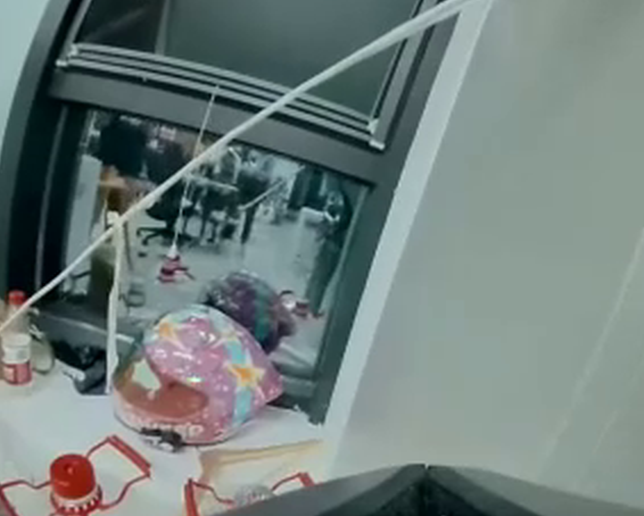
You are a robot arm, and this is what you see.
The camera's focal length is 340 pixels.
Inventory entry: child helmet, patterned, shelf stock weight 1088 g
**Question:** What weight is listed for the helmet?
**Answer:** The listed weight is 1088 g.

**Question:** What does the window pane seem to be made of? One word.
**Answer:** Glass

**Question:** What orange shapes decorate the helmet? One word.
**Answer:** Stars

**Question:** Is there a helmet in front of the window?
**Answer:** Yes, there is.

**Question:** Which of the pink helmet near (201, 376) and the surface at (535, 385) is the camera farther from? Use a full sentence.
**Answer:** Between the pink helmet near (201, 376) and the surface at (535, 385), the greater distance from the camera belongs to the pink helmet near (201, 376).

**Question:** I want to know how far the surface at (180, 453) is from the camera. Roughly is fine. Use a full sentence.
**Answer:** The distance between the camera and the surface at (180, 453) comes out to 0.64 m.

